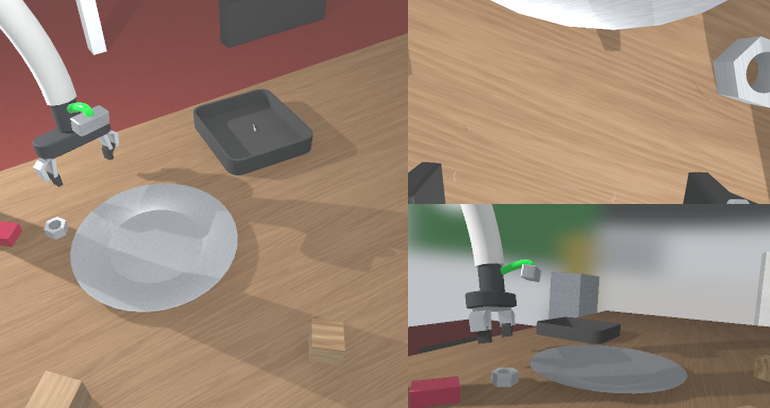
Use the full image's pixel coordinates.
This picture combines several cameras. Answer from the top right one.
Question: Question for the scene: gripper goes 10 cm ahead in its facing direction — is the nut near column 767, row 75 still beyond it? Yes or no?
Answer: no

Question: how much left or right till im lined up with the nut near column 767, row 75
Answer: right 11.1 cm

